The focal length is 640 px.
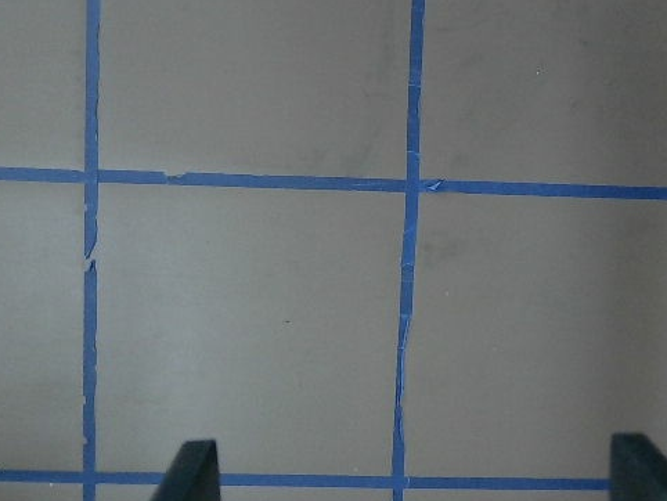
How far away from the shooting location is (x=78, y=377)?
511 millimetres

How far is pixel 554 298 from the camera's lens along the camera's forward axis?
1.643 feet

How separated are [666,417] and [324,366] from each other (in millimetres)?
279

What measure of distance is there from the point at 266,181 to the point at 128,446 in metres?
0.234

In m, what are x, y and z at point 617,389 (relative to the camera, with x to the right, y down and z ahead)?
(0.228, 0.111, 0.511)

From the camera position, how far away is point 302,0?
473 millimetres

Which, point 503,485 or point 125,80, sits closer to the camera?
point 125,80

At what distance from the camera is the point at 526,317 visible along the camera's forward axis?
0.503 metres

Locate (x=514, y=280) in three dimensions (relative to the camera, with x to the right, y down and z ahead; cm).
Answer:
(14.1, 2.3, 49.9)

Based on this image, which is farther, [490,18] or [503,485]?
[503,485]

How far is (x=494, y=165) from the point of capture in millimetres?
488

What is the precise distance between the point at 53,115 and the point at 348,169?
0.224 meters

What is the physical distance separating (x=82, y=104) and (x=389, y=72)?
0.231m

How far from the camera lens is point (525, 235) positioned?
49.5 centimetres

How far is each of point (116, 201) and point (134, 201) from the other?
1.3 centimetres

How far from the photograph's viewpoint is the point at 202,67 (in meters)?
0.480

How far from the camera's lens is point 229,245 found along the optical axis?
0.497 m

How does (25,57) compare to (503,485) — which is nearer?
(25,57)

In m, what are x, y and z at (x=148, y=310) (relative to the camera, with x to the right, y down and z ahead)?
(-0.142, 0.046, 0.504)

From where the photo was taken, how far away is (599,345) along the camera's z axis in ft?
1.659

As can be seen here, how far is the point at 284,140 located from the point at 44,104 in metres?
0.180
